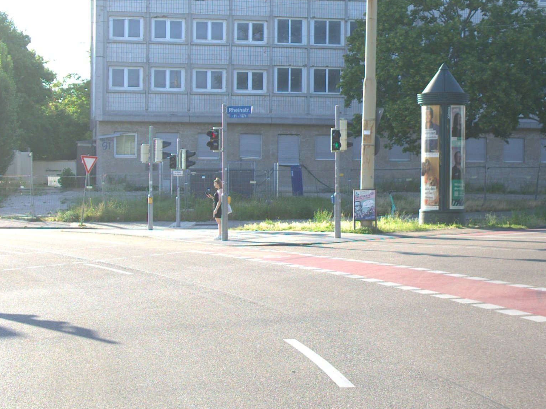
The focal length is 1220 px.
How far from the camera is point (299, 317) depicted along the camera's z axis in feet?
45.5

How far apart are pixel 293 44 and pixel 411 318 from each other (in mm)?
55560

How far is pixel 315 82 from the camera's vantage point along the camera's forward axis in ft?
225

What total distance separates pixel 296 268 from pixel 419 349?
9.79m

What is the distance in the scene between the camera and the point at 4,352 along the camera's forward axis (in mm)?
11257

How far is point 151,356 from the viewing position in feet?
36.3

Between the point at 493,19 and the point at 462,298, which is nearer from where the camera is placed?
the point at 462,298

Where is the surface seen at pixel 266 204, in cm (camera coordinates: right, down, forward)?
(-28, -1, 5212)

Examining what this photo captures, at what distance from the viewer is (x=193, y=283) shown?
18.3 metres

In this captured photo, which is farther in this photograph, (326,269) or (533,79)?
(533,79)

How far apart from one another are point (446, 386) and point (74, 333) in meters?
4.79

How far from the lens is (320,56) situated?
224 ft

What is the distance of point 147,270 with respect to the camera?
2090 centimetres

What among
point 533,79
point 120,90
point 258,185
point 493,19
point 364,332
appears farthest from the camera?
point 120,90

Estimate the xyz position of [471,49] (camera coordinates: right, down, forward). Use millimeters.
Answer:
(8490, -6591, 52124)

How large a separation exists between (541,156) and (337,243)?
145 ft

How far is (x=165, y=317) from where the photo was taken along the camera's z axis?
1408cm

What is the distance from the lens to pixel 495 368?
996 centimetres

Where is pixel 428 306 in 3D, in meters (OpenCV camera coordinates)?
(1.88, 1.23, 14.80)

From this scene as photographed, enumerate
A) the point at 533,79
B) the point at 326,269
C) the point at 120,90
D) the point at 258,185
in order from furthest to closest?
1. the point at 120,90
2. the point at 258,185
3. the point at 533,79
4. the point at 326,269

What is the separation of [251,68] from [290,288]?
51474 mm

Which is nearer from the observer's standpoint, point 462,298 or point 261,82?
point 462,298

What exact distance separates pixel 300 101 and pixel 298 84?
1.00 metres
